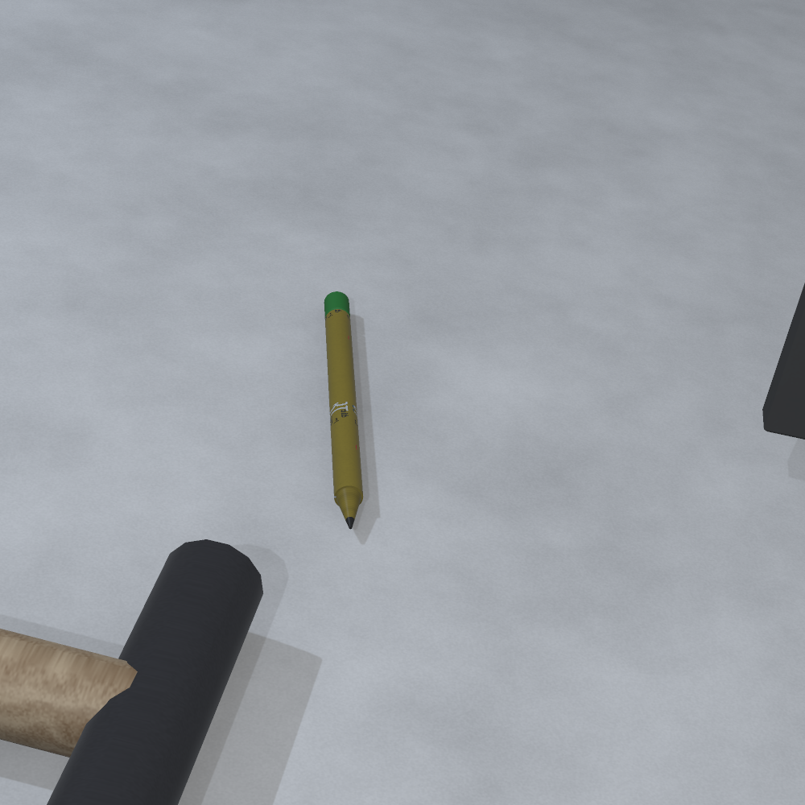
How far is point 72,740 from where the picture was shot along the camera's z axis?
41.8 centimetres

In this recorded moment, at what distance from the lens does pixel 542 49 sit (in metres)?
0.85

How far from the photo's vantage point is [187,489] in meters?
0.53

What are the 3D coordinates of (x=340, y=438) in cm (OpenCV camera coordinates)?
(-1.9, 1.1, 54.6)

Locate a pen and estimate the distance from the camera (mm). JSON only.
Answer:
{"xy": [343, 406], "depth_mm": 559}

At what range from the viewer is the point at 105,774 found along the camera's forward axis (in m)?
0.39

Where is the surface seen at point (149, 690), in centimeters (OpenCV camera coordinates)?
(-5.8, 6.6, 41.8)

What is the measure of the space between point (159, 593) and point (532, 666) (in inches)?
4.10

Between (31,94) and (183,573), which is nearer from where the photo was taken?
(183,573)

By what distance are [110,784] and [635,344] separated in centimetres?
30.3

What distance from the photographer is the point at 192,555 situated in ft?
1.51

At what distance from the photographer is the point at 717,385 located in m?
0.62

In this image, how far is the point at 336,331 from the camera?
0.60 metres

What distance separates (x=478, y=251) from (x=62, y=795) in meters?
0.33

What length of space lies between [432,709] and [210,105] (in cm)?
34.8

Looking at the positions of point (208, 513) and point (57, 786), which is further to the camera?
point (208, 513)

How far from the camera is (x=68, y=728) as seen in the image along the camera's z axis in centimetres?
41.7

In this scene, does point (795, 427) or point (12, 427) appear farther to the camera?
point (12, 427)
